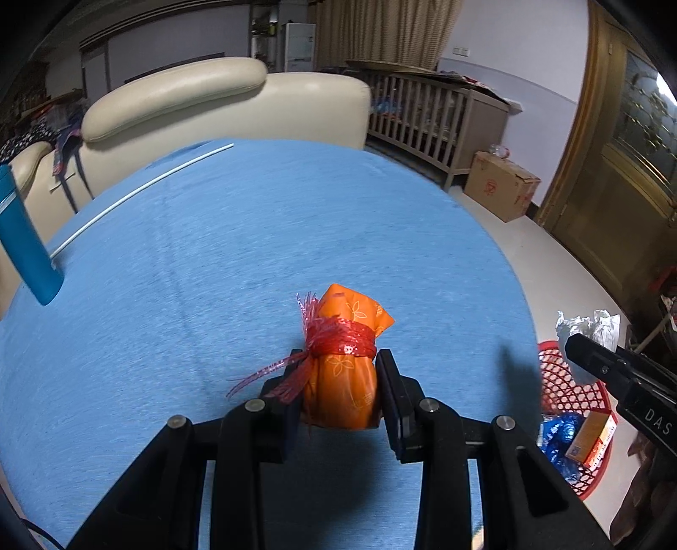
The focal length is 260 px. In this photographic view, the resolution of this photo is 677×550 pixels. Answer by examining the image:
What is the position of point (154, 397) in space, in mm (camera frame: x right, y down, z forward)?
(-146, 85, 155)

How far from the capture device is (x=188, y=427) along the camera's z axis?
0.209 feet

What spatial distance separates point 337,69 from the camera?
2.669 metres

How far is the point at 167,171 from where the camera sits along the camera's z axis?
43.5 cm

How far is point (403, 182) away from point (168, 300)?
0.399m

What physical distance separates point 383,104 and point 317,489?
2.481 m

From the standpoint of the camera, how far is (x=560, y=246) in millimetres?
1509

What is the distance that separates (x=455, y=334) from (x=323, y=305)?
152 mm

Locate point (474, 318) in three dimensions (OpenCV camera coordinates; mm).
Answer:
(133, 28, 229)

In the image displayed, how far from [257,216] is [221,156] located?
302 millimetres

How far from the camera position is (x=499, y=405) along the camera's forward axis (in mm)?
170

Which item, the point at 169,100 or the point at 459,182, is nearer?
the point at 169,100

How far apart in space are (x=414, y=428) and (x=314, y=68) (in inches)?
188.67

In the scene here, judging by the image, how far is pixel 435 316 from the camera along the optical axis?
228 millimetres

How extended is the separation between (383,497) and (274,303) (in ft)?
0.591

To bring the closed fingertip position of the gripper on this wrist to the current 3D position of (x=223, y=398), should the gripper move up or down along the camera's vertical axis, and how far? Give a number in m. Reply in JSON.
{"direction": "down", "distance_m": 0.045}

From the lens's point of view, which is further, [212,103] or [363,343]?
[212,103]

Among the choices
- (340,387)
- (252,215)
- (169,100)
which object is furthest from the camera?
(169,100)

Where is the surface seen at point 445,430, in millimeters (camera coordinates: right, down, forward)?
(32, 41, 64)

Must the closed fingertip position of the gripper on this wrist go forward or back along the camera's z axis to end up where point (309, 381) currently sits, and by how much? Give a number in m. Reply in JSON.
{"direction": "back", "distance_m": 0.028}

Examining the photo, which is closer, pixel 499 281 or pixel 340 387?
pixel 340 387

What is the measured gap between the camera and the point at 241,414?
0.239 feet

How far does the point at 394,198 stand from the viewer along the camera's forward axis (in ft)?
1.232

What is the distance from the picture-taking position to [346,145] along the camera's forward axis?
2.533 ft

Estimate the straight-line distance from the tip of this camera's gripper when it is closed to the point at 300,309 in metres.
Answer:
0.101

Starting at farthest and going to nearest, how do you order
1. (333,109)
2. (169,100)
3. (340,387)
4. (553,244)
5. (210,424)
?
1. (553,244)
2. (333,109)
3. (169,100)
4. (340,387)
5. (210,424)

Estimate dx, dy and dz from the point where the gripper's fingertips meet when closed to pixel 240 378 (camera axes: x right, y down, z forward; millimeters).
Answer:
(-73, 32, 47)
